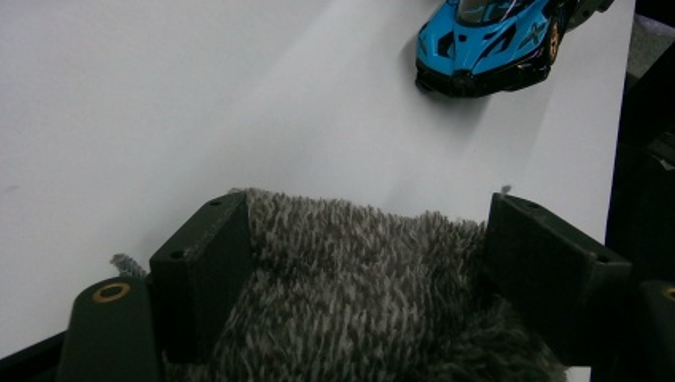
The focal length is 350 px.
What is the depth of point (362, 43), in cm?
21.1
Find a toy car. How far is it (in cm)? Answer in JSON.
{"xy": [487, 40], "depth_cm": 17.6}
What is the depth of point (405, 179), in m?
0.179
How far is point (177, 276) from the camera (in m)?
0.064
